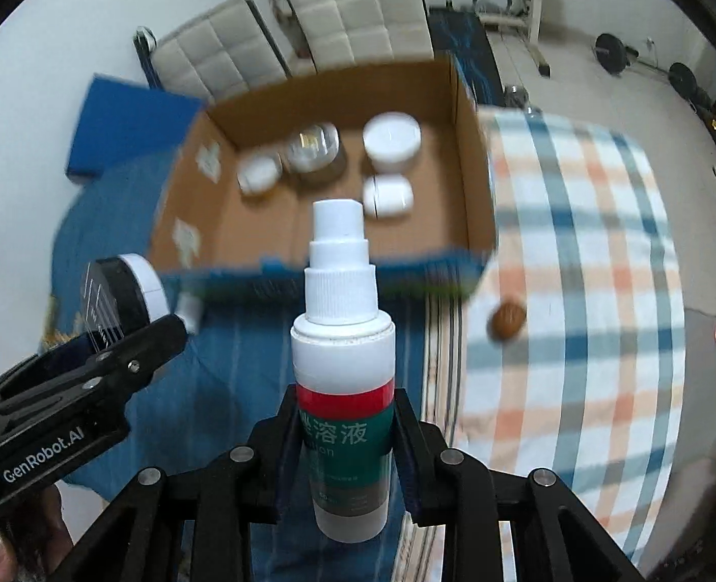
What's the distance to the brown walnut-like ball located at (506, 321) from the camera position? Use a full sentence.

From the viewpoint of this photo, the brown walnut-like ball located at (506, 321) is 28.9 cm away.

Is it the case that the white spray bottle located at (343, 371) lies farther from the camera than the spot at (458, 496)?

yes

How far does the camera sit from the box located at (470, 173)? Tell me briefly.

The depth of the box located at (470, 173) is 30.3 cm.

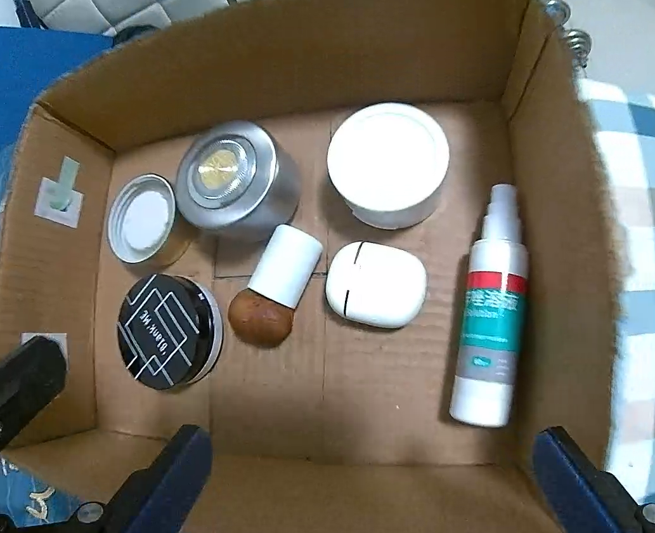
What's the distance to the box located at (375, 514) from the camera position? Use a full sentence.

From the viewpoint of this photo, the box located at (375, 514) is 14.8 cm away.

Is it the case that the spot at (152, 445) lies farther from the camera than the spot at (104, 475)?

yes

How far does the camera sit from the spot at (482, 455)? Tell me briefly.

The depth of the spot at (482, 455) is 19.9 cm.

